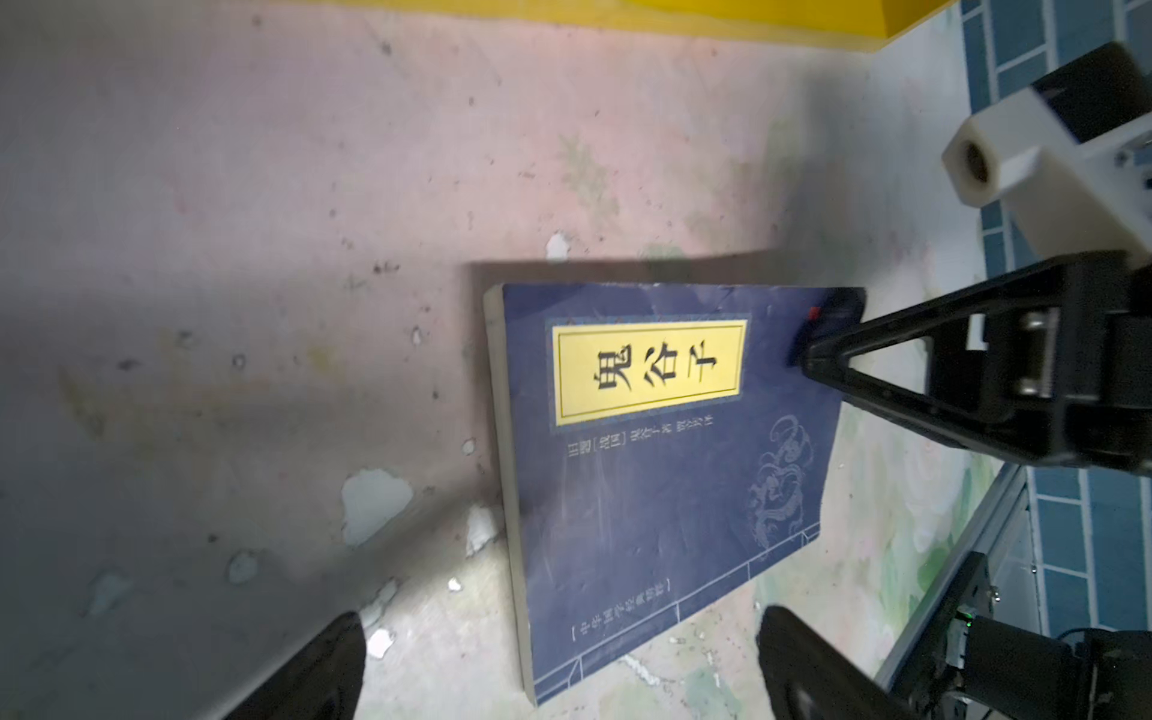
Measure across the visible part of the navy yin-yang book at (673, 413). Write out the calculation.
True size ≈ 11.9 cm
Endpoints: (673, 284), (673, 624)
Size in the image = 624 − 284 = 340 px
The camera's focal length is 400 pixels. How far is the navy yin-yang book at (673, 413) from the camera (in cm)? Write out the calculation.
Distance = focal length × true size / size in the image = 400 × 11.9 / 340 = 14.0 cm
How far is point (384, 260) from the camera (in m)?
0.117
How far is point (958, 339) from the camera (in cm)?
15.1
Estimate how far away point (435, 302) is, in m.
0.125
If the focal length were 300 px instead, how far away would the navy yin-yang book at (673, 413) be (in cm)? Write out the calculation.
Distance = focal length × true size / size in the image = 300 × 11.9 / 340 = 10.5 cm
